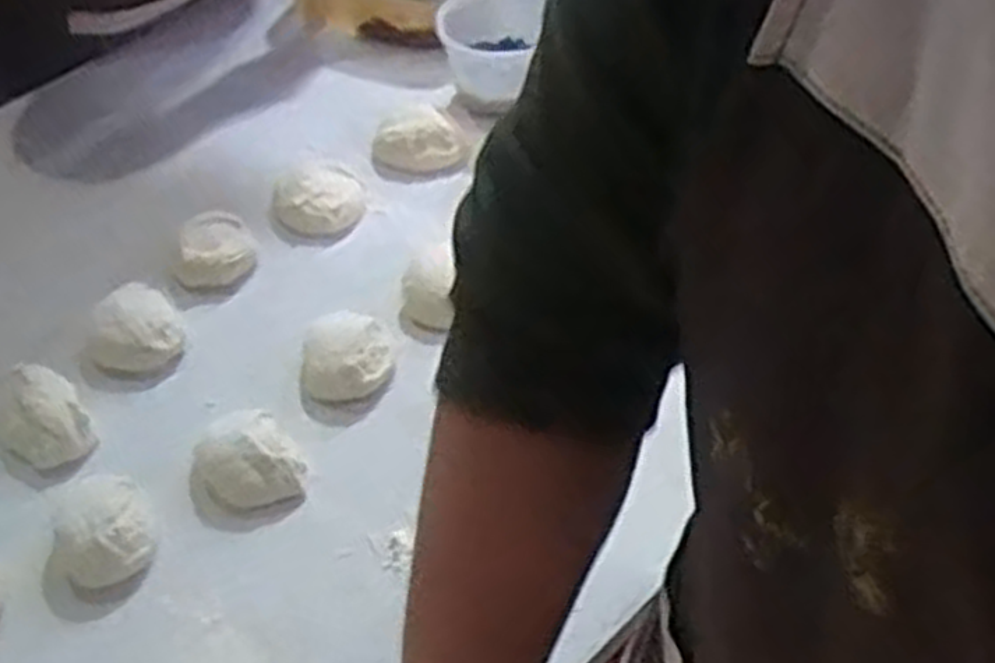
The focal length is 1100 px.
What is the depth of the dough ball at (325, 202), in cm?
92.4
